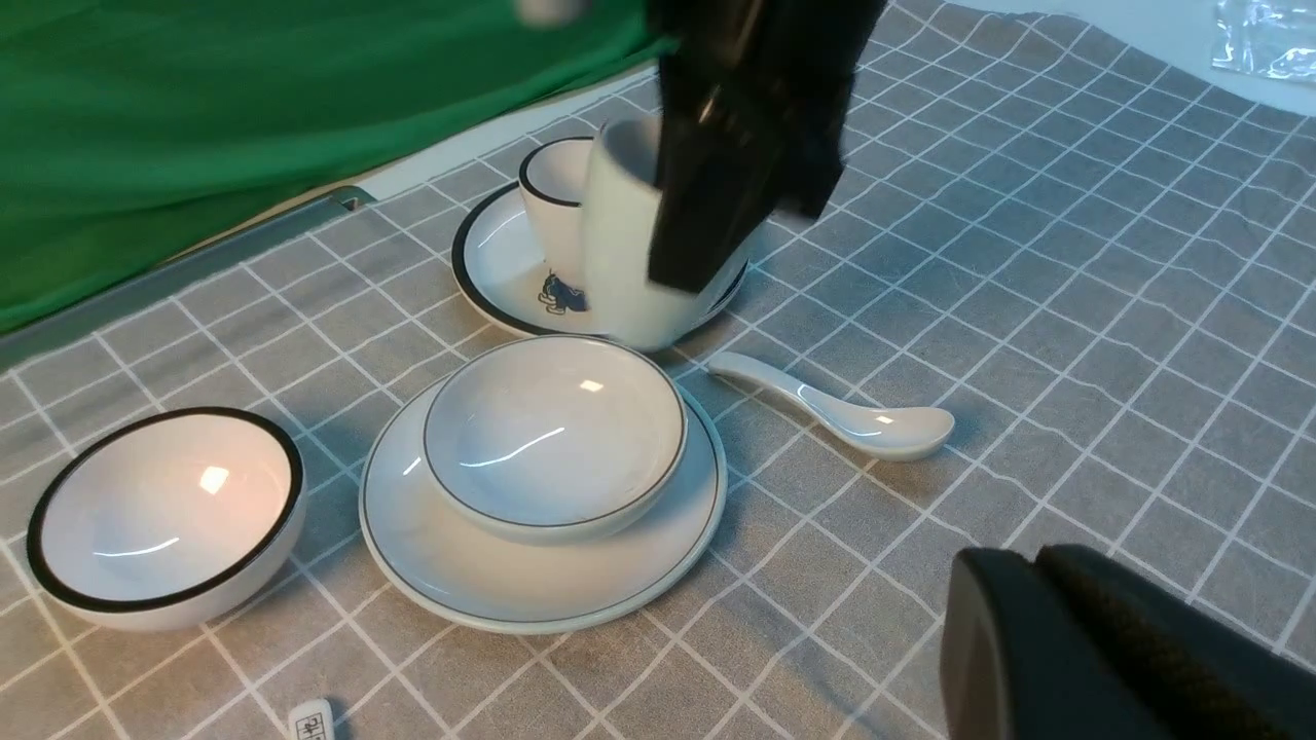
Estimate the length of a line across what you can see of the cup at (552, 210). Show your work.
Physical size ≈ 7.8 cm
Edges: (549, 267), (556, 140)
Size in the image = √((556 − 549)² + (267 − 140)²) = 127 px
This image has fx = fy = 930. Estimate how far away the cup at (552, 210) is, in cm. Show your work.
Depth = focal length × physical size / size in the image = 930 × 7.8 / 127 = 57.1 cm
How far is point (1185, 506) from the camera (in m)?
0.478
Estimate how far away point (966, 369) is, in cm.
55.1
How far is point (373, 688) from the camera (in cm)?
40.0
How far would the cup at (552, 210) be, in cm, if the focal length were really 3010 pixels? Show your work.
Depth = focal length × physical size / size in the image = 3010 × 7.8 / 127 = 184.9 cm
